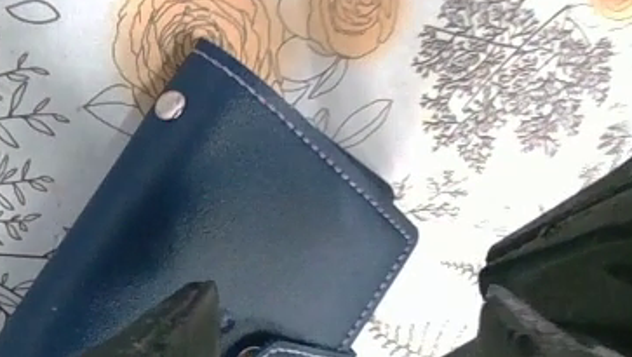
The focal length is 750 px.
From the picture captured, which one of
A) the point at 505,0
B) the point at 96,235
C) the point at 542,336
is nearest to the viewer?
the point at 542,336

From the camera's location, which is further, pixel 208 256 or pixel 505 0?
pixel 505 0

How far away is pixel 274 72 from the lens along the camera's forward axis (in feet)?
0.58

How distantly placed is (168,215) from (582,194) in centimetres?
8.4

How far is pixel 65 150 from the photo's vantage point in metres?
0.16

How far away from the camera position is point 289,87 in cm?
18.2

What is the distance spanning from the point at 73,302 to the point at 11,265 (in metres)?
0.02

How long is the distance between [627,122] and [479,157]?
71 mm

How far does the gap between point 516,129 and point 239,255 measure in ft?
0.34

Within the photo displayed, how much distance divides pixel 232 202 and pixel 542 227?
0.07 meters

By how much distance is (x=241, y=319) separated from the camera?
0.17 m

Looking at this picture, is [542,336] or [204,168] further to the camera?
[204,168]

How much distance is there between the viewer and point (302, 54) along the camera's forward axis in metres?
0.18

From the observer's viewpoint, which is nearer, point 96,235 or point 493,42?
point 96,235

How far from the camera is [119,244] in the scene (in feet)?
0.51

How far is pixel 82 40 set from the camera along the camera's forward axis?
15.3cm

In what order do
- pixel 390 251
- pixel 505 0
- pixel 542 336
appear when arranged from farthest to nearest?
1. pixel 505 0
2. pixel 390 251
3. pixel 542 336

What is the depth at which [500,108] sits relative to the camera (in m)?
0.22

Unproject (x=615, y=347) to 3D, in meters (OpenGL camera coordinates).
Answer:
(0.063, -0.035, -0.152)

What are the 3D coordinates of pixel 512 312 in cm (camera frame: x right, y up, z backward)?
(3.3, -2.2, -12.2)

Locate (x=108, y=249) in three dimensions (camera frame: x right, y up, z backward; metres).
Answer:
(-0.042, -0.015, -0.154)

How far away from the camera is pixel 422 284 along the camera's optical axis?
0.22m

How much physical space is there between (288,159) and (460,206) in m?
0.08
